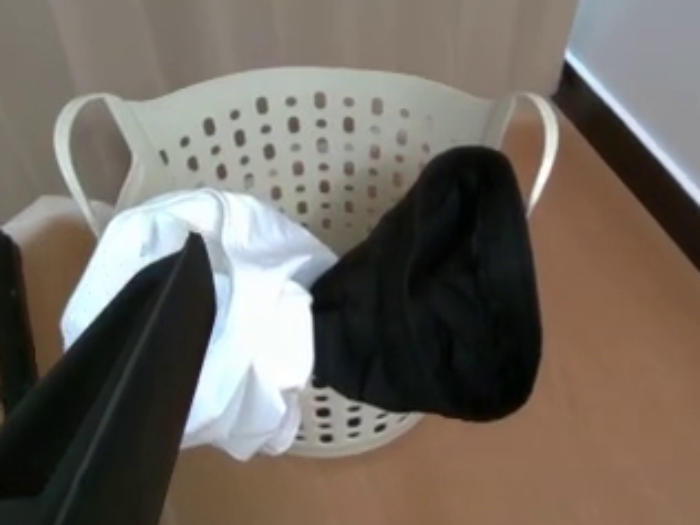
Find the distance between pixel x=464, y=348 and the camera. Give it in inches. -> About 23.0 in.
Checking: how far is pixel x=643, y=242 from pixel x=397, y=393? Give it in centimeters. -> roughly 69.5 cm
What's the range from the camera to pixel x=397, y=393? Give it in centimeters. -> Roughly 58.0 cm.
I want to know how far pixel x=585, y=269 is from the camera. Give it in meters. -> About 1.079 m from the camera.
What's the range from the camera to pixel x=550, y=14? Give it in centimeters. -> Around 117.9 cm.
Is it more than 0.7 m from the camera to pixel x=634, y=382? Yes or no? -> yes
